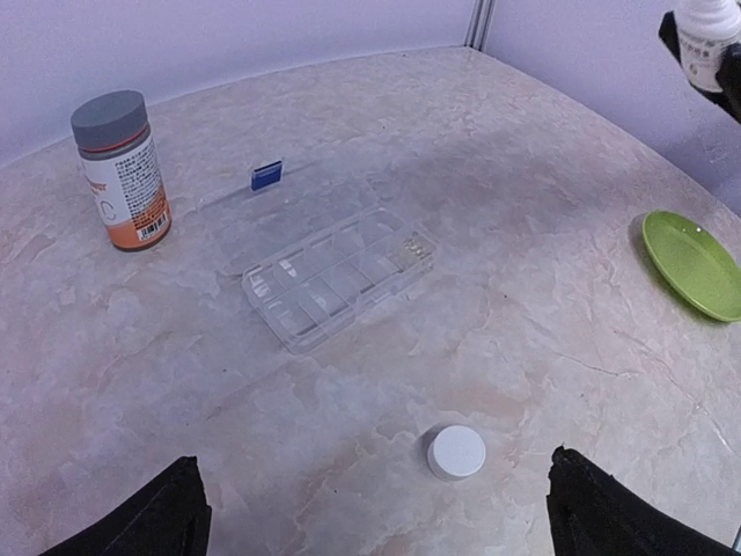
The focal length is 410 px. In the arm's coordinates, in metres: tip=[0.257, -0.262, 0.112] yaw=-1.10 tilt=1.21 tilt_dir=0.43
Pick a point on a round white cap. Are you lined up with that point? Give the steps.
Round white cap: pixel (456, 452)
Going straight down, the gripper lands at: (351, 533)
Error right in the picture ≈ 0.053 m
Error up in the picture ≈ 0.039 m
Picture right, in the arm's axes = (cos(yaw), sin(yaw)) = (cos(-1.10), sin(-1.10)) = (0.454, -0.891)
Picture up, in the arm's axes = (-sin(yaw), cos(yaw)) = (0.891, 0.454)
Move = error right · picture right + error up · picture up = 0.053 · (0.454, -0.891) + 0.039 · (0.891, 0.454) = (0.059, -0.030) m
Target = tip + move = (0.257, -0.262) + (0.059, -0.030) = (0.316, -0.292) m
Distance to move = √(0.059² + (-0.030)²) = 0.066 m
Lined up (within 0.02 m)? 0.066 ≥ 0.02, so no
